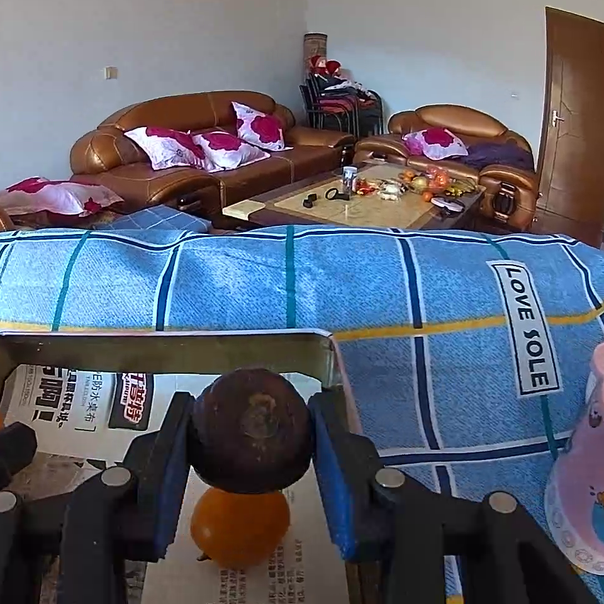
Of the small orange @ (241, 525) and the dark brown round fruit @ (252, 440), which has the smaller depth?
The dark brown round fruit
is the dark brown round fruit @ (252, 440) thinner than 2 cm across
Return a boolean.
False
